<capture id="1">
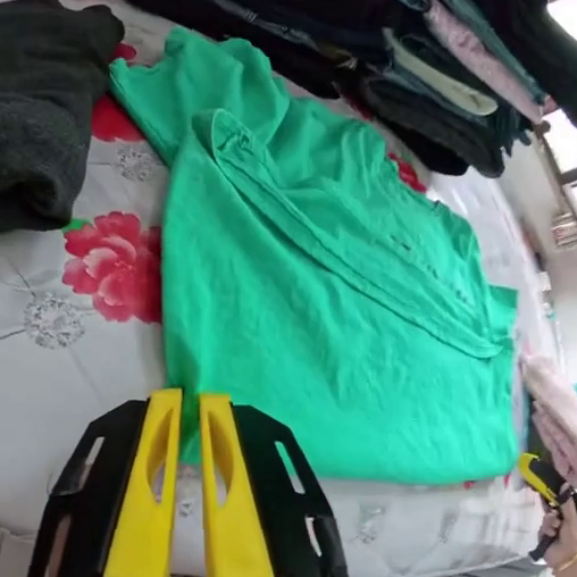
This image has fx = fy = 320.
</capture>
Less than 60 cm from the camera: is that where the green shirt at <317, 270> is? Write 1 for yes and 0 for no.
1
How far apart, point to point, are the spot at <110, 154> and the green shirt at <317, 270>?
Approximately 20.7 cm.
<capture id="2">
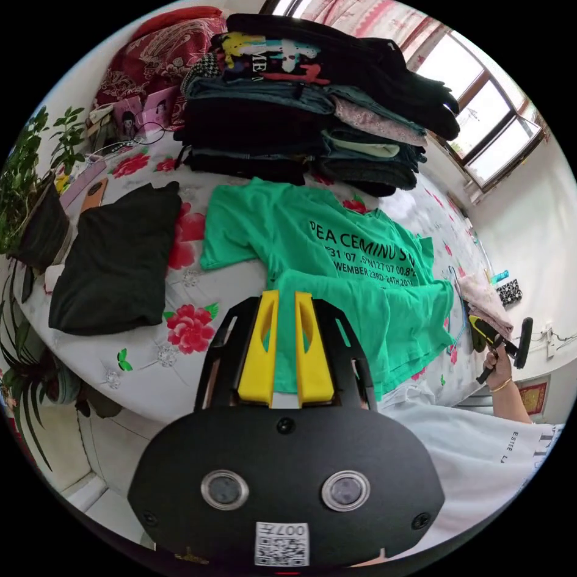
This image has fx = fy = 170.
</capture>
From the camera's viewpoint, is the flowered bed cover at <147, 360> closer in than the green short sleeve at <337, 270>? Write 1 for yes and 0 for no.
1
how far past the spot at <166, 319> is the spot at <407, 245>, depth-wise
Something like 27.0 cm.
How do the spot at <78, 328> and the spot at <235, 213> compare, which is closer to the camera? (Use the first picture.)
The spot at <78, 328> is closest.
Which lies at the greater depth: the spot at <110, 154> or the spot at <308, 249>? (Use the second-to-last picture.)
I'd go with the spot at <308, 249>.
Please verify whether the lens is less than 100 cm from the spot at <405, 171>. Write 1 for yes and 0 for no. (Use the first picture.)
1
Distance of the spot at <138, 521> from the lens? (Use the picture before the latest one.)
5.3 cm or so.
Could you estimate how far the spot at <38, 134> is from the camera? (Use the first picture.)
About 13.8 cm.
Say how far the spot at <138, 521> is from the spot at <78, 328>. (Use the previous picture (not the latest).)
The distance is about 14.9 cm.
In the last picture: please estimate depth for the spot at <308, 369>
About 7.0 cm from the camera.
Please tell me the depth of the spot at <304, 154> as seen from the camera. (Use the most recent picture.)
It's 42.2 cm away.
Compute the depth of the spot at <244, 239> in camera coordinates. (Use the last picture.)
About 34.3 cm.
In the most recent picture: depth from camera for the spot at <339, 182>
That's 57.4 cm.
